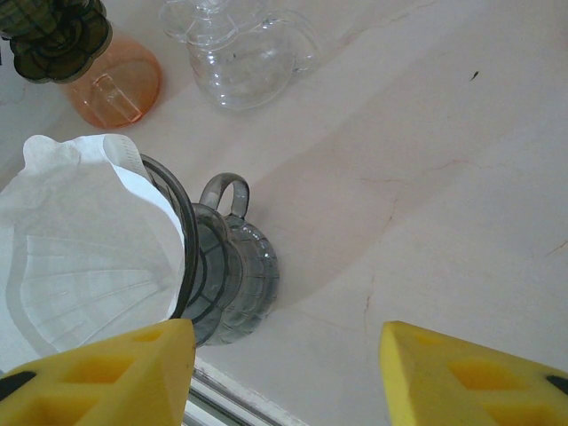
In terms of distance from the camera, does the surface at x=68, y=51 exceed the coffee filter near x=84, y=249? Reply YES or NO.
YES
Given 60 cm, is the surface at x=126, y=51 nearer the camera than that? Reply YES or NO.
YES
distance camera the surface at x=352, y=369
Roughly 28.0 cm.
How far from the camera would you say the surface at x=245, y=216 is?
Depth: 33.1 cm.
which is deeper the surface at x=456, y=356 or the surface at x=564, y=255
Farther: the surface at x=564, y=255
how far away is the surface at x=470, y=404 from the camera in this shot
It's about 5.6 cm away.
